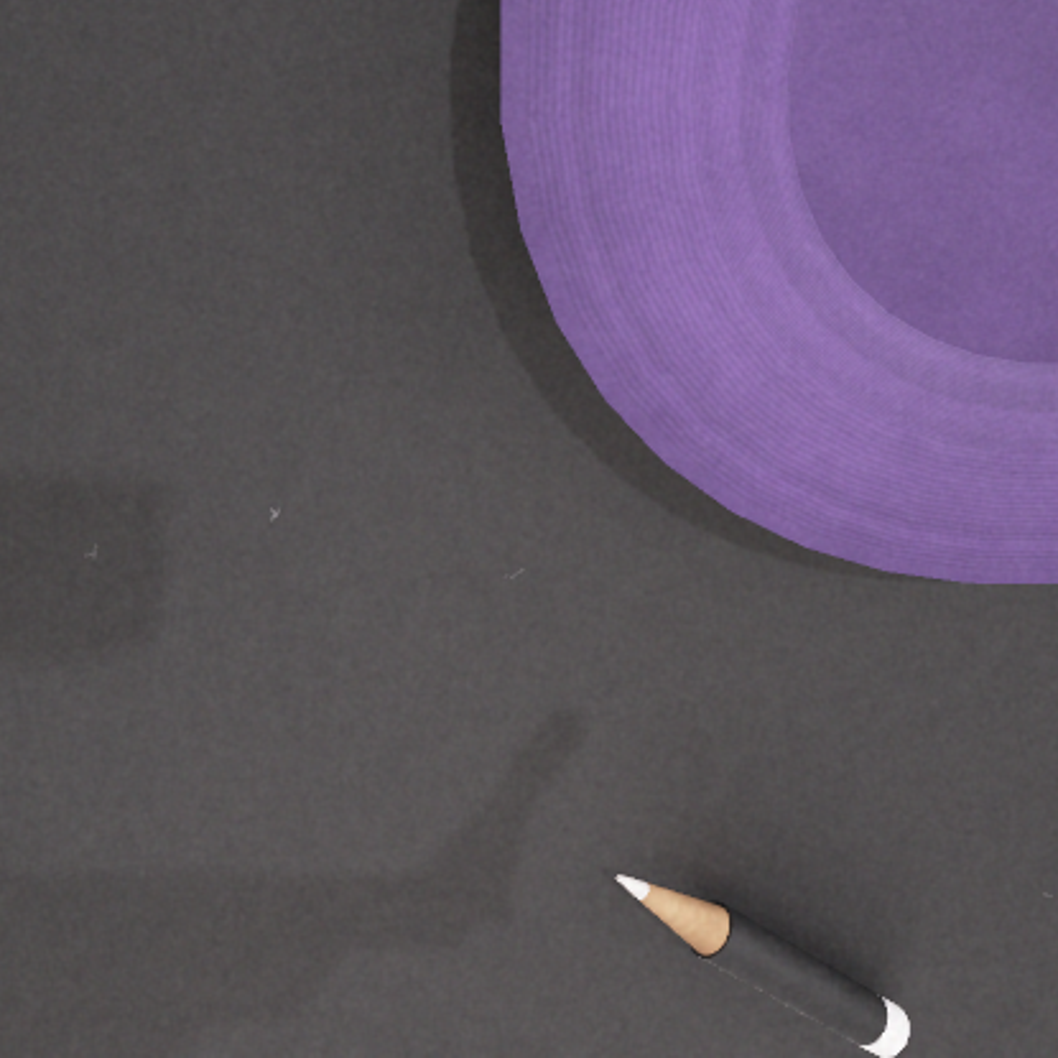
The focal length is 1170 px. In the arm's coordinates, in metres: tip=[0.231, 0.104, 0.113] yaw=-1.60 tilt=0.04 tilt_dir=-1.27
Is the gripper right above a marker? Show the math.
Marker: pixel (778, 967)
Spot straight below the gripper: (528, 322)
Offset right in the picture ≈ 0.059 m
Offset up in the picture ≈ -0.173 m
Picture right, in the arm's axes = (cos(yaw), sin(yaw)) = (cos(-1.60), sin(-1.60)) = (-0.029, -1.000)
Picture up, in the arm's axes = (-sin(yaw), cos(yaw)) = (1.000, -0.029)
Move = offset right × picture right + offset up × picture up = 0.059 × (-0.029, -1.000) + (-0.173) × (1.000, -0.029) = (-0.175, -0.054) m
New position = tip + move = (0.231, 0.104) + (-0.175, -0.054) = (0.056, 0.050) m
Length of the move = √((-0.175)² + (-0.054)²) = 0.183 m
Lined up (within 0.02 m)? 0.183 ≥ 0.02, so no
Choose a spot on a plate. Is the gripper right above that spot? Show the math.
Plate: pixel (970, 179)
Spot straight below the gripper: (528, 322)
Offset right in the picture ≈ 0.062 m
Offset up in the picture ≈ 0.026 m
Picture right, in the arm's axes = (cos(yaw), sin(yaw)) = (cos(-1.60), sin(-1.60)) = (-0.029, -1.000)
Picture up, in the arm's axes = (-sin(yaw), cos(yaw)) = (1.000, -0.029)
Move = offset right × picture right + offset up × picture up = 0.062 × (-0.029, -1.000) + 0.026 × (1.000, -0.029) = (0.024, -0.063) m
New position = tip + move = (0.231, 0.104) + (0.024, -0.063) = (0.255, 0.041) m
Length of the move = √(0.024² + (-0.063)²) = 0.067 m
Lined up (within 0.02 m)? 0.067 ≥ 0.02, so no
